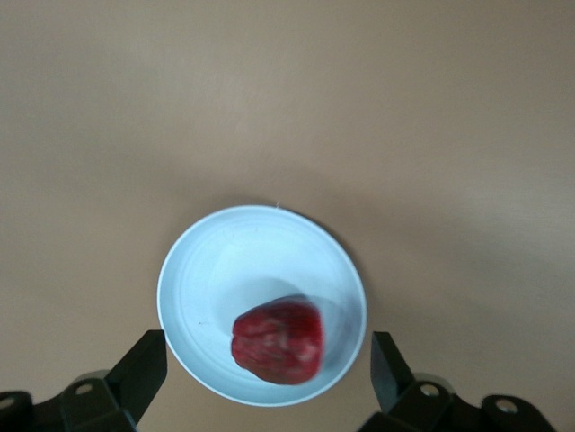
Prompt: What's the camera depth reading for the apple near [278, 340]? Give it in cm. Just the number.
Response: 28.9

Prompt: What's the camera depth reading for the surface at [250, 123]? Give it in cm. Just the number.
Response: 31.5

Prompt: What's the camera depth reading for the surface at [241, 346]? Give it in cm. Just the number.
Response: 30.3

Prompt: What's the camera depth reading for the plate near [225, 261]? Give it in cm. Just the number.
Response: 34.0

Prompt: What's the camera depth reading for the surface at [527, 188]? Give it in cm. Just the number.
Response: 29.5

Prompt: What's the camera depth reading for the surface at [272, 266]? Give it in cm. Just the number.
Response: 33.4

